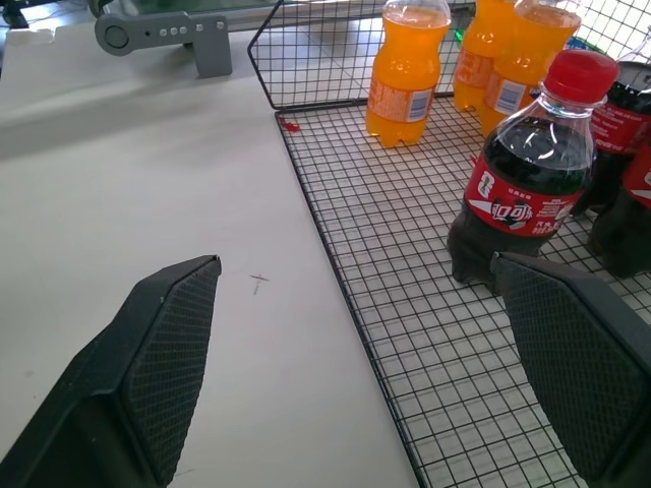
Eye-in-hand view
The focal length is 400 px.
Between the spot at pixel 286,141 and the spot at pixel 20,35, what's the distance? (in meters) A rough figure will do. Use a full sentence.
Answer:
The real-world distance between the spot at pixel 286,141 and the spot at pixel 20,35 is approximately 0.44 meters.
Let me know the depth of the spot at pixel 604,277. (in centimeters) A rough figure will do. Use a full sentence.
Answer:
The camera sees the spot at pixel 604,277 at a depth of 30 centimeters.
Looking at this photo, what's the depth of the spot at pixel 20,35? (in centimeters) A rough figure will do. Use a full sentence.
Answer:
The spot at pixel 20,35 lies at roughly 55 centimeters from the camera.
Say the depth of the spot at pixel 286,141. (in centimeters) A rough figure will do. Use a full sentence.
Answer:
In this image, the depth of the spot at pixel 286,141 is roughly 40 centimeters.
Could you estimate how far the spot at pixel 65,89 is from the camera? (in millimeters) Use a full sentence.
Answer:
In this image, the depth of the spot at pixel 65,89 is roughly 458 millimeters.
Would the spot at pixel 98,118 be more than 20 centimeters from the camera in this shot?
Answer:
yes
